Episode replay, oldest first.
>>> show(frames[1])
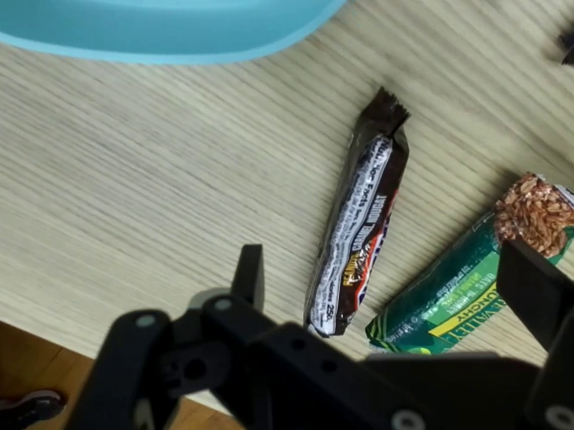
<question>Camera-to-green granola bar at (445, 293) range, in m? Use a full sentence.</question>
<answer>The picture puts the green granola bar at (445, 293) at a depth of 0.224 meters.</answer>
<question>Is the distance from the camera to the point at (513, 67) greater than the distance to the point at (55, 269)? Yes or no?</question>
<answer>No.</answer>
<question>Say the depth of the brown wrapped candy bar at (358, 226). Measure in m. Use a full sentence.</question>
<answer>The camera is separated from the brown wrapped candy bar at (358, 226) by 0.204 meters.</answer>
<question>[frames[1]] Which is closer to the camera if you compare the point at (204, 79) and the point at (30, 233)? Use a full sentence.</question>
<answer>Of the two, the point at (204, 79) and the point at (30, 233), the one nearest the camera is the point at (204, 79).</answer>
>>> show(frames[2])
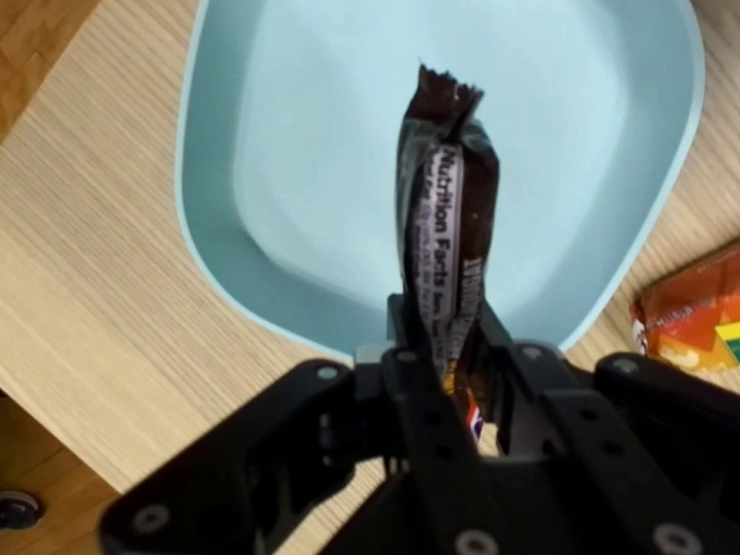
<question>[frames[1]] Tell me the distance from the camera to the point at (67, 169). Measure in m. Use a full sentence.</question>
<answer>Relative to the camera, the point at (67, 169) sits at a depth of 0.227 meters.</answer>
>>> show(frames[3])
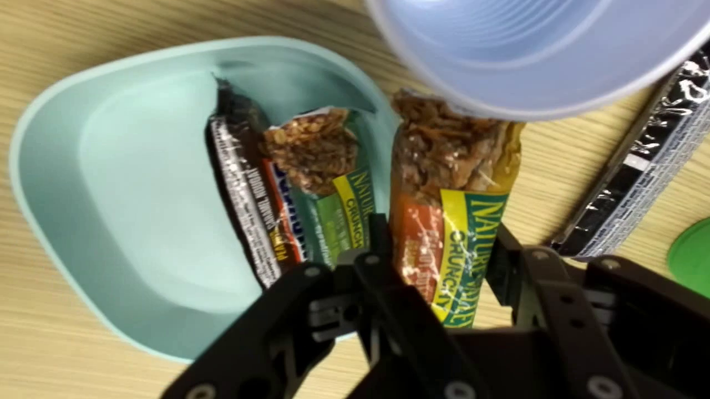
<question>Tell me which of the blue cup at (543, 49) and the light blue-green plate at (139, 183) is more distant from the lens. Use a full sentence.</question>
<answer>Of the blue cup at (543, 49) and the light blue-green plate at (139, 183), the more distant from the viewpoint is the light blue-green plate.</answer>
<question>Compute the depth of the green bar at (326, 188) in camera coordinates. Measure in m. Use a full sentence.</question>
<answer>The z-distance from the camera to the green bar at (326, 188) is 0.197 meters.</answer>
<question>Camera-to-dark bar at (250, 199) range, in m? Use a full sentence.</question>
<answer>The camera is separated from the dark bar at (250, 199) by 0.196 meters.</answer>
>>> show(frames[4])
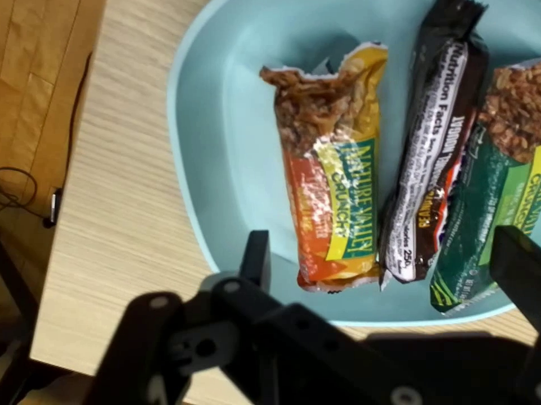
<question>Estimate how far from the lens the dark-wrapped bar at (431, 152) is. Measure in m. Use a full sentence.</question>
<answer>The z-distance from the camera to the dark-wrapped bar at (431, 152) is 0.156 meters.</answer>
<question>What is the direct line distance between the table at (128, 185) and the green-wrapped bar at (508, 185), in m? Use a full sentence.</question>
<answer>distance from the table at (128, 185) to the green-wrapped bar at (508, 185) is roughly 0.185 meters</answer>
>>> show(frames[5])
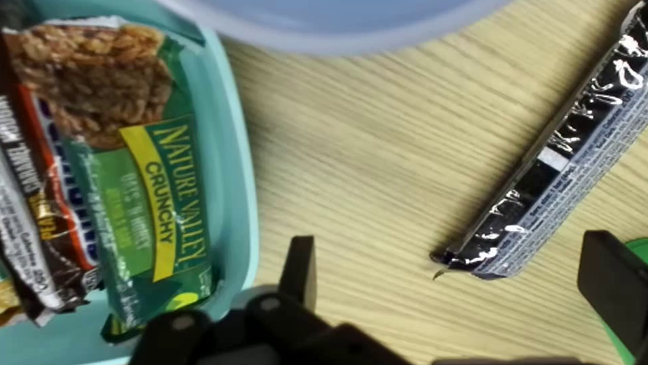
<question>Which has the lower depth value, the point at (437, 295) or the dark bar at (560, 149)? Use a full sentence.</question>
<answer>Out of the point at (437, 295) and the dark bar at (560, 149), closest to the camera is the dark bar at (560, 149).</answer>
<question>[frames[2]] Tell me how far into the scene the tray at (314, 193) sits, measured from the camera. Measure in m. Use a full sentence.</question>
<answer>Measured from the camera, the tray at (314, 193) is 0.260 meters away.</answer>
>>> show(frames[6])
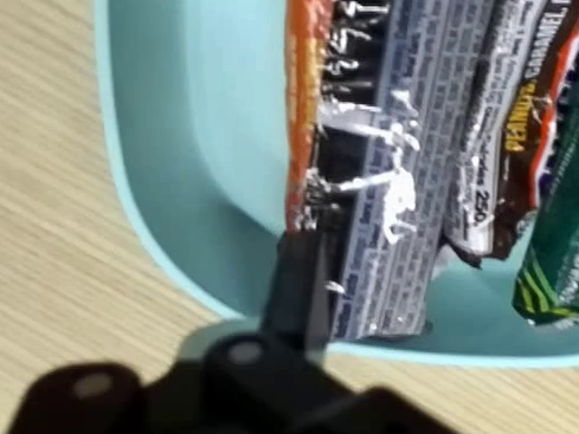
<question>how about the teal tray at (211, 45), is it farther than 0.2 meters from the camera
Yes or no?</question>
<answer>Yes.</answer>
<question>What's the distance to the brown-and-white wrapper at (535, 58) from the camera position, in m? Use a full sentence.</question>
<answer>The brown-and-white wrapper at (535, 58) appears at a camera distance of 0.208 meters.</answer>
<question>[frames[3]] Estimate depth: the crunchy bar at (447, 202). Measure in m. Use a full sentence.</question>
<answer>The crunchy bar at (447, 202) appears at a camera distance of 0.131 meters.</answer>
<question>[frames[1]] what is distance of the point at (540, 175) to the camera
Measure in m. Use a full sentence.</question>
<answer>The camera sees the point at (540, 175) at a depth of 0.203 meters.</answer>
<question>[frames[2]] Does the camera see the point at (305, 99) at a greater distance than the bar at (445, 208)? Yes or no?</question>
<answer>Yes.</answer>
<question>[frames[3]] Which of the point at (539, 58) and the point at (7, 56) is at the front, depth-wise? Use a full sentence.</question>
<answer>Depth-wise, of the point at (539, 58) and the point at (7, 56), the nearer is the point at (539, 58).</answer>
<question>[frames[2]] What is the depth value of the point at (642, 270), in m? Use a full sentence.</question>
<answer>Relative to the camera, the point at (642, 270) sits at a depth of 0.253 meters.</answer>
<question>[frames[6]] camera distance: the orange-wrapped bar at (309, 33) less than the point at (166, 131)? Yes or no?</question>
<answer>Yes.</answer>
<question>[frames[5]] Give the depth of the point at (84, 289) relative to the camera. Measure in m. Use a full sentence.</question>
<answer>From the look of it, the point at (84, 289) is 0.205 meters from the camera.</answer>
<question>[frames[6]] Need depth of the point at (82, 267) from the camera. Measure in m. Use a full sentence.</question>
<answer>From the look of it, the point at (82, 267) is 0.296 meters from the camera.</answer>
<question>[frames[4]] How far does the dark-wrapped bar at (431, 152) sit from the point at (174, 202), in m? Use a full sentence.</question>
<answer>A string stretched from the point at (174, 202) to the dark-wrapped bar at (431, 152) would measure 0.140 meters.</answer>
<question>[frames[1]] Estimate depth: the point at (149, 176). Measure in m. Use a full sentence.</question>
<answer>Seen from the camera, the point at (149, 176) lies at a depth of 0.226 meters.</answer>
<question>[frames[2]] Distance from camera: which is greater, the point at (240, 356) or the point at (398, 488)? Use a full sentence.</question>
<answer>Comparing the point at (240, 356) with the point at (398, 488), the object at greater depth is the point at (240, 356).</answer>
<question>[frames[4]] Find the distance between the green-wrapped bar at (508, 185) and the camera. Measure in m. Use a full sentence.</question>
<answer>From the lens, the green-wrapped bar at (508, 185) is about 0.160 meters away.</answer>
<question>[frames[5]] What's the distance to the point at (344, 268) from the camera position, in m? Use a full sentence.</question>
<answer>Measured from the camera, the point at (344, 268) is 0.254 meters away.</answer>
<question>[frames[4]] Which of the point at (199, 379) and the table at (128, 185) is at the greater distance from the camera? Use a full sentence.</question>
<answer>Depth comparison of the point at (199, 379) and the table at (128, 185): the farther is the point at (199, 379).</answer>
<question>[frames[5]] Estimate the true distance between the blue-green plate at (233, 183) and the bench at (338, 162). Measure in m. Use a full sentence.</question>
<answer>The 3D distance between the blue-green plate at (233, 183) and the bench at (338, 162) comes to 0.048 meters.</answer>
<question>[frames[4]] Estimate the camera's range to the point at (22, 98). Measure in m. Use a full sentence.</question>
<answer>The camera depth at the point at (22, 98) is 0.957 meters.</answer>
